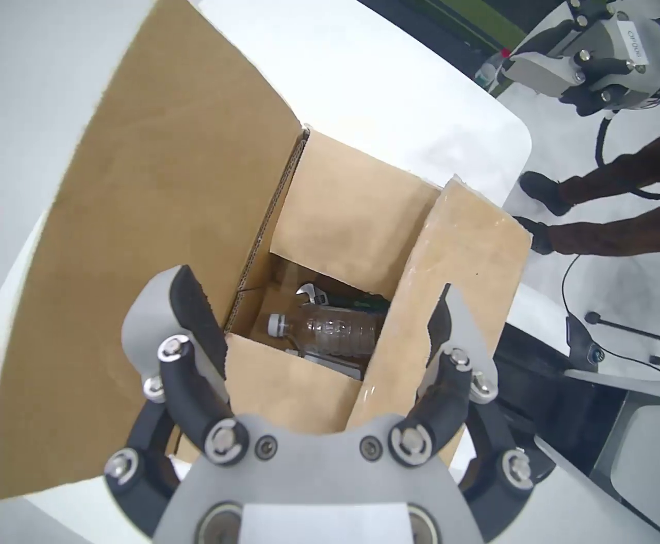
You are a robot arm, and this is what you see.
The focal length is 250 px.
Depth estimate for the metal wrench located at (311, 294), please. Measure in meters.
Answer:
It's 0.35 m away.
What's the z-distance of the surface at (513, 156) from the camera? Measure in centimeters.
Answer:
About 40 cm.
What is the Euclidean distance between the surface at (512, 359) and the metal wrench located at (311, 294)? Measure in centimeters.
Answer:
68 cm or so.
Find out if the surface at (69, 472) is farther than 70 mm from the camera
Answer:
Yes
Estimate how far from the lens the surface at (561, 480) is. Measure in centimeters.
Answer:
Close to 100 cm.
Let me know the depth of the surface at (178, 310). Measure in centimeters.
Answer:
The camera is 9 cm from the surface at (178, 310).
